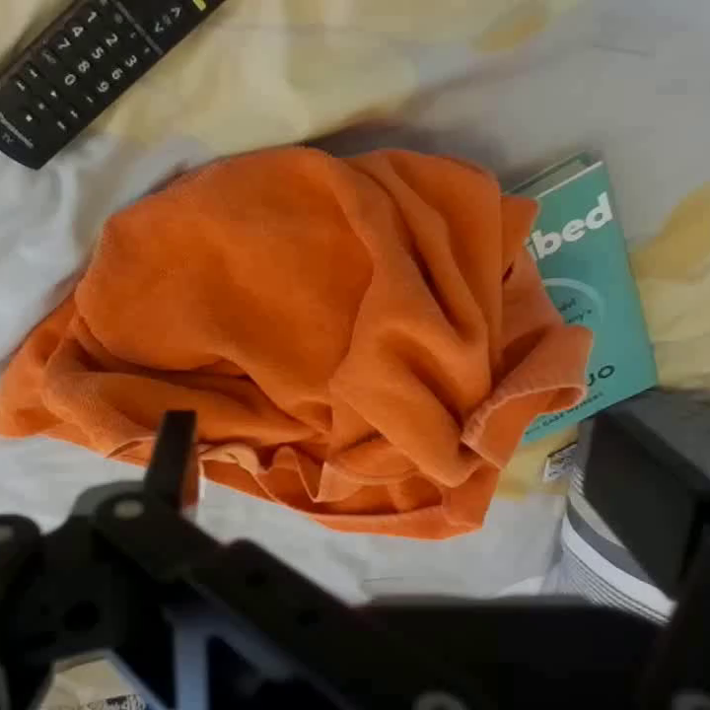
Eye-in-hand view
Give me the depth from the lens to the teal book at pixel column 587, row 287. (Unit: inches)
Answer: Looks like 21.3 in.
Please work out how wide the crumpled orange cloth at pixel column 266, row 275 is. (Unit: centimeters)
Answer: My estimate is 30.6 cm.
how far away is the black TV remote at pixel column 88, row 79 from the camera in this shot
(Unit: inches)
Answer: Depth: 15.5 in.
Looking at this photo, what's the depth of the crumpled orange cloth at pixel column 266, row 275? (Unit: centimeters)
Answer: Looks like 42.2 cm.
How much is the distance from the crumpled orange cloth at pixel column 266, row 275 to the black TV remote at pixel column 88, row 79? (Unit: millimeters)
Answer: It's about 145 mm.
